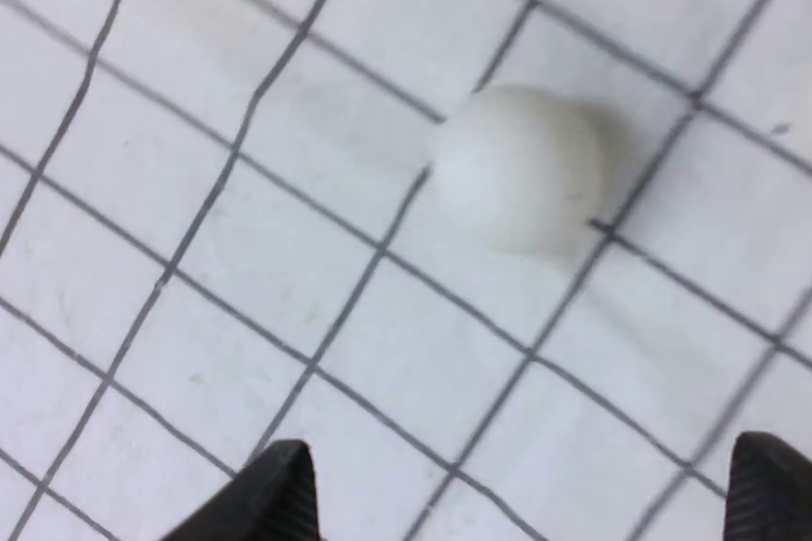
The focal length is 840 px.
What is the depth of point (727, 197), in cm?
20.8
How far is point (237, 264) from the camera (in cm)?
23.4
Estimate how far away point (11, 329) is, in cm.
25.1
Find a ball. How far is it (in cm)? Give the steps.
Pixel: (515, 145)
Endpoints: (432, 169), (603, 169)
Span in pixels = 603 − 432 = 171 px
Real span ≈ 4.1 cm
Depth = focal length × real span ÷ span in pixels = 840 × 4.1 ÷ 171 = 20.1 cm
